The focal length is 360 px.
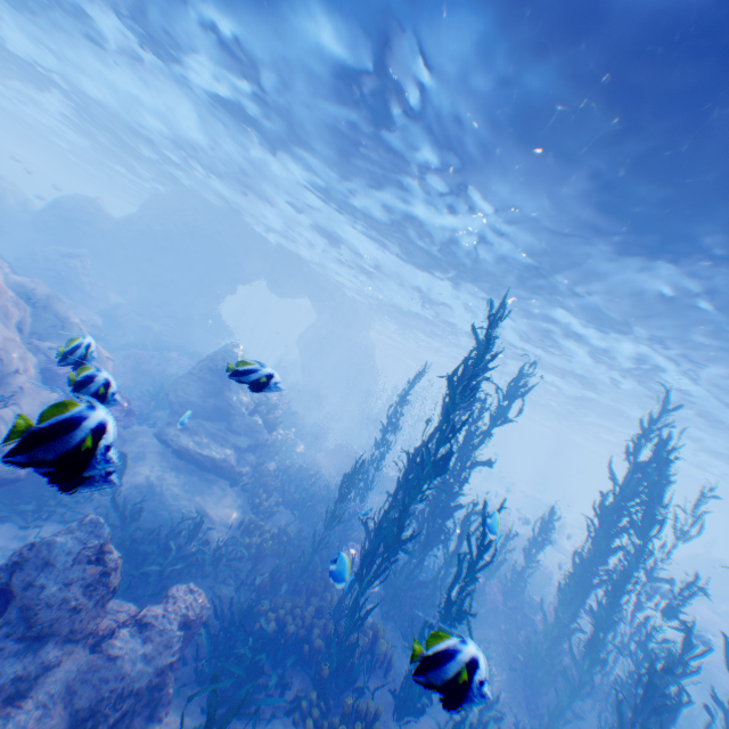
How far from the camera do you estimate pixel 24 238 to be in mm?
24484

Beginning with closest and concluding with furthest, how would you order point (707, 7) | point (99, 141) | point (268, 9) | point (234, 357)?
point (707, 7) < point (268, 9) < point (234, 357) < point (99, 141)

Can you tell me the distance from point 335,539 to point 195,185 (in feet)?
85.0

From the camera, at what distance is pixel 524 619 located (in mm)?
11984

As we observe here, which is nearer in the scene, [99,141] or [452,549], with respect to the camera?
[452,549]

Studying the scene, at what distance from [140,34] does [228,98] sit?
121 inches

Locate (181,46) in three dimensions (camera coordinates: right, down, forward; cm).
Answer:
(-587, -1023, 1171)

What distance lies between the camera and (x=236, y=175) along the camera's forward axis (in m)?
20.4

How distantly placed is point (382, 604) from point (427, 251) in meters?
14.3

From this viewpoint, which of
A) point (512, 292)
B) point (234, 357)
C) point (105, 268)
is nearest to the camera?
point (234, 357)

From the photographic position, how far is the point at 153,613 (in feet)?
19.4

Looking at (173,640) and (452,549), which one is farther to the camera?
(452,549)

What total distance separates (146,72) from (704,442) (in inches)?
1471

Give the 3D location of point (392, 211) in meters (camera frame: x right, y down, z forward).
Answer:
(1.17, -6.43, 15.30)

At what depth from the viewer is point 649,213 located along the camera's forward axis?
29.2 feet

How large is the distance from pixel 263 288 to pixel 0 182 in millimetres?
49333

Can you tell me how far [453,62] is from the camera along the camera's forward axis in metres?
7.68

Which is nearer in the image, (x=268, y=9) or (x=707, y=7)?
(x=707, y=7)

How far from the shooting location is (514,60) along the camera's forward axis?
7.05 meters

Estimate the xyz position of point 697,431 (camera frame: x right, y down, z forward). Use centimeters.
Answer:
(2115, 423, 2314)

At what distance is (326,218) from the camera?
19750 millimetres

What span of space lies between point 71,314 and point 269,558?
11.1 m

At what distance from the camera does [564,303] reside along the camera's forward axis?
15578 mm
